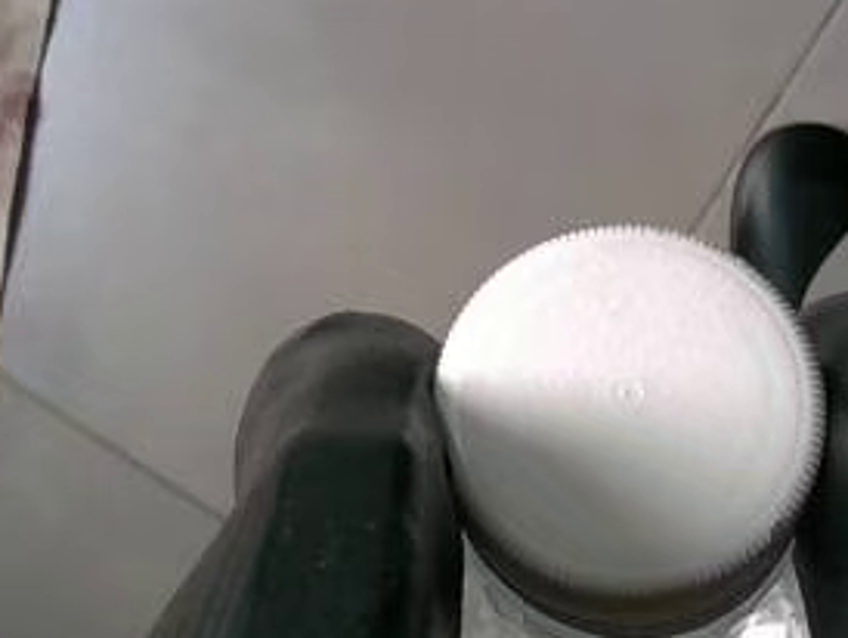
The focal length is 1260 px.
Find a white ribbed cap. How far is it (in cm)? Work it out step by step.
Pixel: (629, 379)
Opposite edges: (596, 231), (676, 629)
Apparent size = √((676 − 596)² + (629 − 231)²) = 406 px
Physical size ≈ 2.8 cm
Depth = focal length × physical size ÷ apparent size = 1260 × 2.8 ÷ 406 = 8.7 cm
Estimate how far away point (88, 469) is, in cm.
70.6
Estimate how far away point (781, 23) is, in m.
0.620
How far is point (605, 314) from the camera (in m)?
0.087
